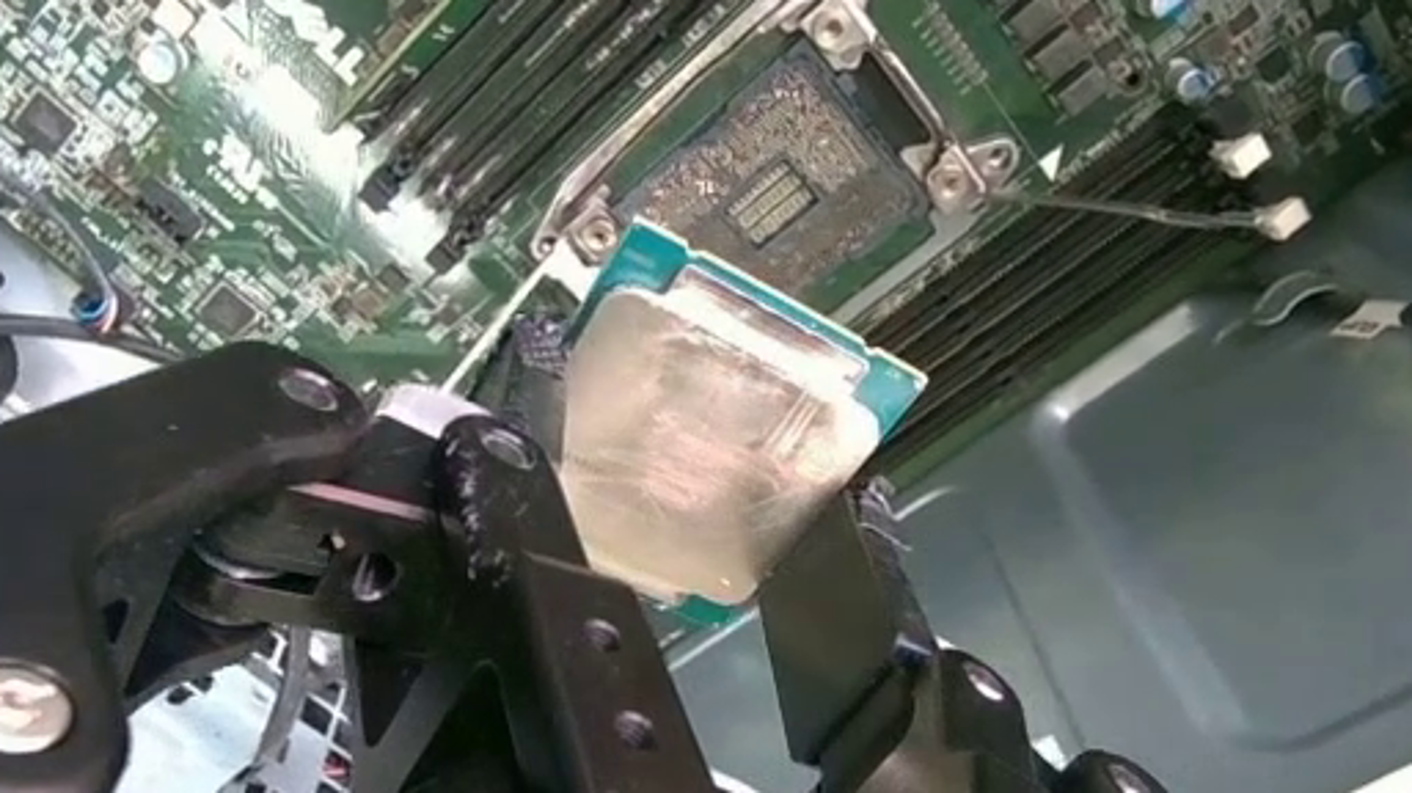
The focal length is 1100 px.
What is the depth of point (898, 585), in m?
0.14
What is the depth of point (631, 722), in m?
0.08
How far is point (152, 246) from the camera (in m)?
0.27
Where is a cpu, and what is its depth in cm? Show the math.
Position in the image: (700, 439)
Edges: (566, 359), (822, 505)
Size in the image = √((822 − 566)² + (505 − 359)²) = 295 px
True size ≈ 4.1 cm
Distance = focal length × true size / size in the image = 1100 × 4.1 / 295 = 15.3 cm
